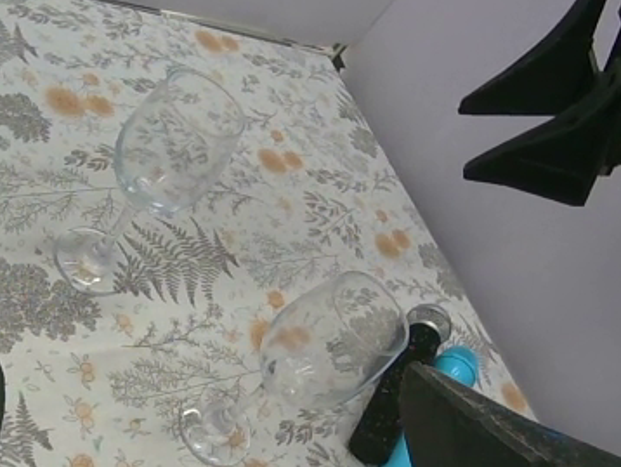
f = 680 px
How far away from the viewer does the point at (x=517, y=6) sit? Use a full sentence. The estimated depth of the point at (x=517, y=6) from the camera is 0.968 meters.
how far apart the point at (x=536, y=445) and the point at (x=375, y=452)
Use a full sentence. The direct distance between the point at (x=536, y=445) and the point at (x=375, y=452) works out to 0.552 meters.
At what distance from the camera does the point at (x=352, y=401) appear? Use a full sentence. Relative to the camera, the point at (x=352, y=401) sits at a depth of 0.674 meters.
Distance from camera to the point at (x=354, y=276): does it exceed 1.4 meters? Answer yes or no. no
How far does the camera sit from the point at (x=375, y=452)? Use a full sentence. The point at (x=375, y=452) lies at roughly 0.624 meters from the camera.
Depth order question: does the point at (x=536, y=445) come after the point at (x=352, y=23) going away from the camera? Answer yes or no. no
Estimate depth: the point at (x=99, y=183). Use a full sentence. The camera sees the point at (x=99, y=183) at a depth of 0.634 meters.
